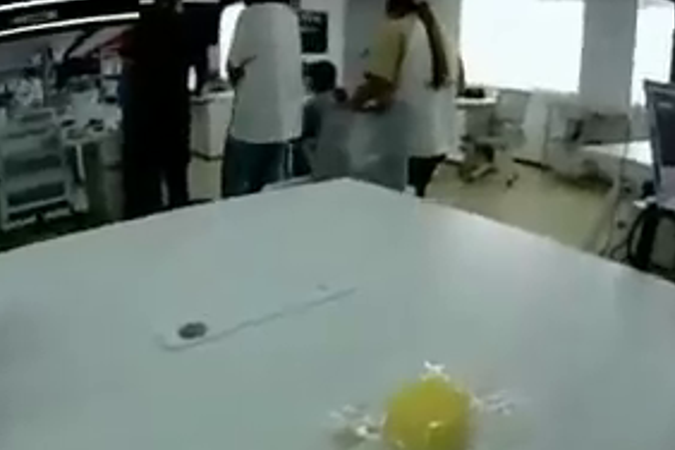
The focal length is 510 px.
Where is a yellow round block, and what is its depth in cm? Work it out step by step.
Location: (432, 408)
Edges: (386, 418), (472, 418)
Size in the image = 472 − 386 = 86 px
Physical size ≈ 8.0 cm
Distance = focal length × physical size / size in the image = 510 × 8.0 / 86 = 47.4 cm
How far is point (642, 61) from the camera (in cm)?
427.0
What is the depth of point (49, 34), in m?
4.30
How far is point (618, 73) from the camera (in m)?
4.47
